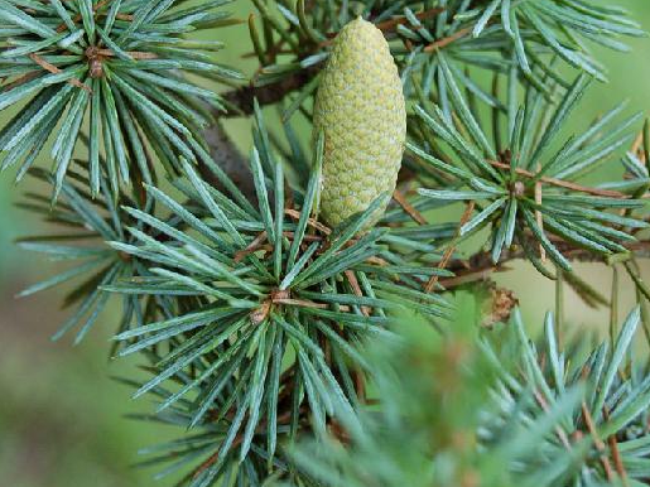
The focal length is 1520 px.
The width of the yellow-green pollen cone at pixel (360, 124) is 1.8 cm.
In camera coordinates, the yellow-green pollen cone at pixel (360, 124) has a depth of 30.2 cm.
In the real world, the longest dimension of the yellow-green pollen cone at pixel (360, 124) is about 3.9 cm.
